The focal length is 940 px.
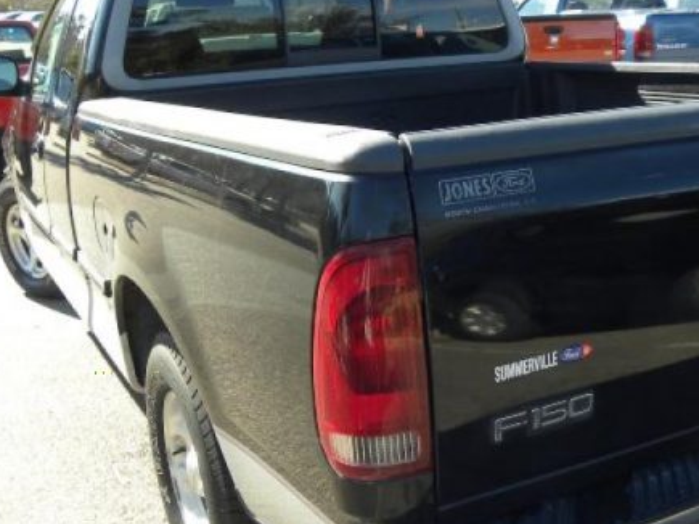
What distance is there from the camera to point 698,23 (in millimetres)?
11005

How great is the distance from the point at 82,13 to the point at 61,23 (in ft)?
1.61

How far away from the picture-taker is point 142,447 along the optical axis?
13.5ft

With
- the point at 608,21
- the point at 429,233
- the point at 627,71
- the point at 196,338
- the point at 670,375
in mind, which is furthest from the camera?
the point at 608,21

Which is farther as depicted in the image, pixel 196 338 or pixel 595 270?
pixel 196 338

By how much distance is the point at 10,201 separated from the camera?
20.7 feet

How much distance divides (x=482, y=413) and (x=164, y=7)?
2.36 metres

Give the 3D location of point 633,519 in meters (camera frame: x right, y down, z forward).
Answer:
(0.62, 0.56, 1.99)

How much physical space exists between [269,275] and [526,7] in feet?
48.0

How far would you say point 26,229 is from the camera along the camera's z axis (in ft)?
17.9

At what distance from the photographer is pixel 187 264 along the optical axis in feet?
8.14

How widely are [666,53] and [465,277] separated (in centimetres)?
1014

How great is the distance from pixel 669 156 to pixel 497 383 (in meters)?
0.62

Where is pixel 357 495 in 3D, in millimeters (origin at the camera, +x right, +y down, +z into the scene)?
(17, 480, 1917)

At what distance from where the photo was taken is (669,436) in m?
2.15

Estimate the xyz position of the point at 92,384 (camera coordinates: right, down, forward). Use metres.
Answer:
(-1.31, 0.63, 4.89)

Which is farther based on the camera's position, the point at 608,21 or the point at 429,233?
the point at 608,21

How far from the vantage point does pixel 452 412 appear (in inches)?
74.1

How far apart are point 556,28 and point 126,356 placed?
8.38m

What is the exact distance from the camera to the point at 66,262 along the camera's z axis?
4310 millimetres

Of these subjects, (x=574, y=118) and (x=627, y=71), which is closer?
(x=574, y=118)

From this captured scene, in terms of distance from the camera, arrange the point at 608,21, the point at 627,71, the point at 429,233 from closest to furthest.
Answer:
the point at 429,233 < the point at 627,71 < the point at 608,21

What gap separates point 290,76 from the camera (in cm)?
379
